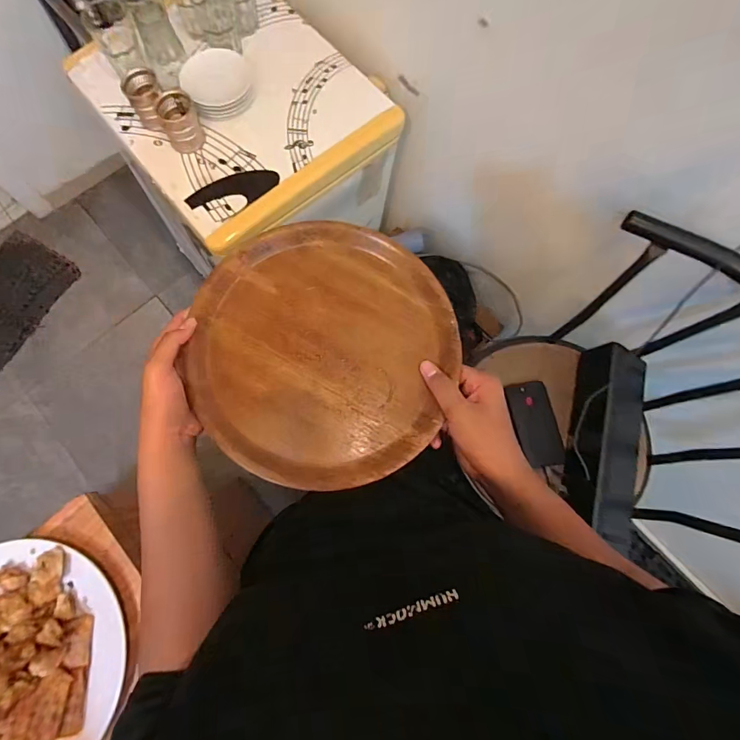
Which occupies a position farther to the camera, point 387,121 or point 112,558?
point 387,121

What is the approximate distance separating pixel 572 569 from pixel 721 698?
10.5 cm

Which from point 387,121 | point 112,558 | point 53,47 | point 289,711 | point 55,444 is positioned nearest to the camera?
point 289,711

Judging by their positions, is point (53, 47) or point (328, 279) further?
point (53, 47)

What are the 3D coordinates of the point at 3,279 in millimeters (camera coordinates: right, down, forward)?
(-1442, -360, 1438)

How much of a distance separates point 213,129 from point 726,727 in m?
1.063

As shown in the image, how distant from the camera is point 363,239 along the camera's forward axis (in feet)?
1.546

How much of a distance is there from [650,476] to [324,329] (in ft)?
2.323

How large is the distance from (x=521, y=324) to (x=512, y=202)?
0.334 meters

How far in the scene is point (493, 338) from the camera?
47.21 inches

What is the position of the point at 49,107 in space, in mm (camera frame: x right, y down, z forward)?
(-1103, -905, 1255)

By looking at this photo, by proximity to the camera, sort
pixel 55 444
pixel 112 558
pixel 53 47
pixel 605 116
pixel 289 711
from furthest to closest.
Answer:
1. pixel 55 444
2. pixel 53 47
3. pixel 605 116
4. pixel 112 558
5. pixel 289 711

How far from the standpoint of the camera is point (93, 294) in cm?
148.6

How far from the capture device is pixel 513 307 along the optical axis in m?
1.133

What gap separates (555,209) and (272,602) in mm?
872

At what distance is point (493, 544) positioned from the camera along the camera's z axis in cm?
42.0

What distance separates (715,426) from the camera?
2.612 ft

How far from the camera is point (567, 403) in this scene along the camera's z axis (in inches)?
33.15

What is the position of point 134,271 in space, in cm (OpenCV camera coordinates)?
(-95.7, -40.2, 153.2)

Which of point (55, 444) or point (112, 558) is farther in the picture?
point (55, 444)

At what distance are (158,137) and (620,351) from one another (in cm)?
99.0

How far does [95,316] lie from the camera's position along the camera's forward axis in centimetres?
147.8

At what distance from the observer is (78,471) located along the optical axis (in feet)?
4.553
